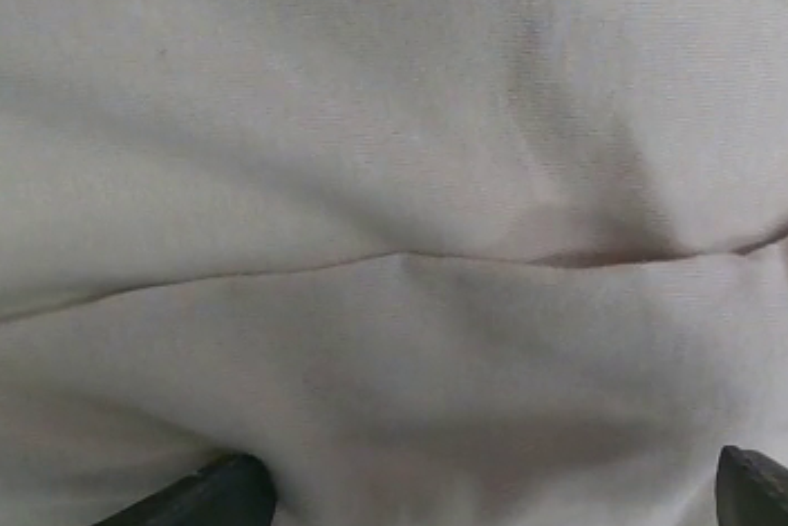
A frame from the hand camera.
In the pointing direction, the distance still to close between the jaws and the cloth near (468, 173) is 35 millimeters.
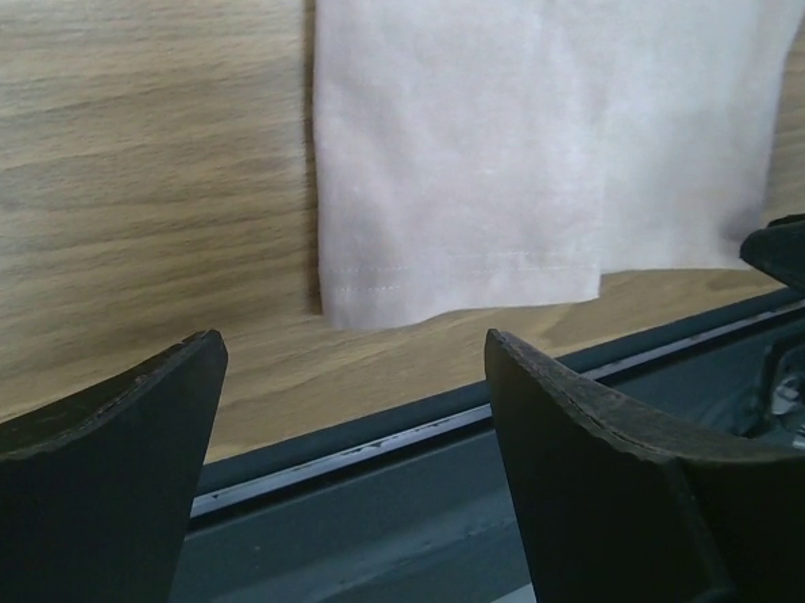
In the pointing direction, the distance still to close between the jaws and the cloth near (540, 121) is 91 millimeters.
